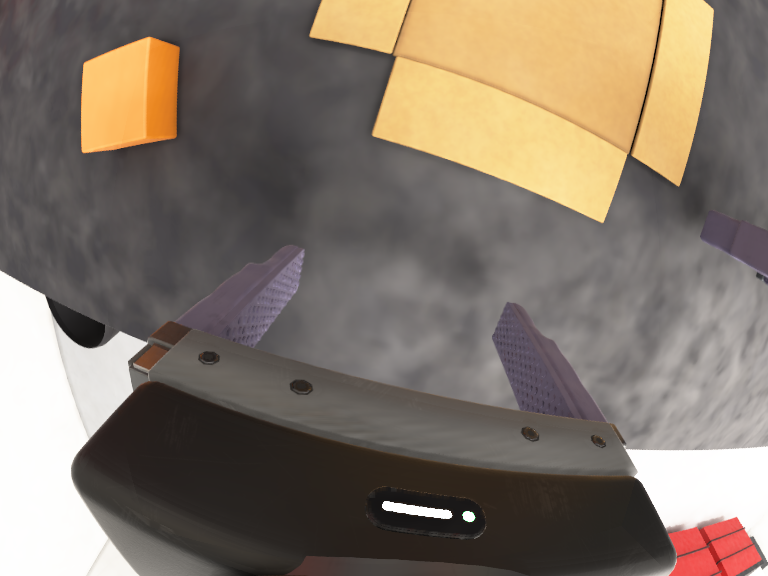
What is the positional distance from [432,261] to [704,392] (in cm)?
32.6

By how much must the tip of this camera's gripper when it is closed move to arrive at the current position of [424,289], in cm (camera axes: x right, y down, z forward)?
(1.6, -0.3, 3.7)

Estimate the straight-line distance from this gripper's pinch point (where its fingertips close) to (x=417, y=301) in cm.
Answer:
4.2

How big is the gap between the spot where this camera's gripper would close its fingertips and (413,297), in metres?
0.041

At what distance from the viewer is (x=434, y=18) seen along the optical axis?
0.518 ft

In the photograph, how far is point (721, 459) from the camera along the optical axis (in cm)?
157.1

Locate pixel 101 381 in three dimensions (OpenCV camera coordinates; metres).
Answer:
(-1.671, 0.553, 1.559)

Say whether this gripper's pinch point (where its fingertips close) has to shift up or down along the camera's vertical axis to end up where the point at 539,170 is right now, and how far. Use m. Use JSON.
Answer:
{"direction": "up", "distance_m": 0.073}

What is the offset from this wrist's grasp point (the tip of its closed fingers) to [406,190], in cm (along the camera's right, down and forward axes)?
(0.3, -6.1, 1.5)

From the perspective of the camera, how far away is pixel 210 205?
0.210 meters

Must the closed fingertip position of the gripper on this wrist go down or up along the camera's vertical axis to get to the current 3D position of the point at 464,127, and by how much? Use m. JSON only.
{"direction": "up", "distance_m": 0.093}

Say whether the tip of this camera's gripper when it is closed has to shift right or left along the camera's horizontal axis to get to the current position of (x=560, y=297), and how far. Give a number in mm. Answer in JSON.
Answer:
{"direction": "right", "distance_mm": 110}

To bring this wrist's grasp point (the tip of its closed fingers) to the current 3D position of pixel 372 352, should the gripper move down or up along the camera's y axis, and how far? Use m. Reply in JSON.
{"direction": "down", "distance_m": 0.041}

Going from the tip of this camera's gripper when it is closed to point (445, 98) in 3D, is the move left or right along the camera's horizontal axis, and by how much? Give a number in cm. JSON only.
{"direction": "right", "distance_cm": 2.4}

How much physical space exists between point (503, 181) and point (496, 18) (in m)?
0.101

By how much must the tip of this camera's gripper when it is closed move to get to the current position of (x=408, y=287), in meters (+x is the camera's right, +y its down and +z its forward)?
(0.006, -0.004, 0.037)

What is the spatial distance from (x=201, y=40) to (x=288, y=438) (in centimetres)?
24.2

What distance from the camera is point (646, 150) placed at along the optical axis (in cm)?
17.1

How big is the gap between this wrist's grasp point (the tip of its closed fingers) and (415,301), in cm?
4.2

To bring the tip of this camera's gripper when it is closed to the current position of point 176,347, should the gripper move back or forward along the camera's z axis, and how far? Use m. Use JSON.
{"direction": "back", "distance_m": 0.120}
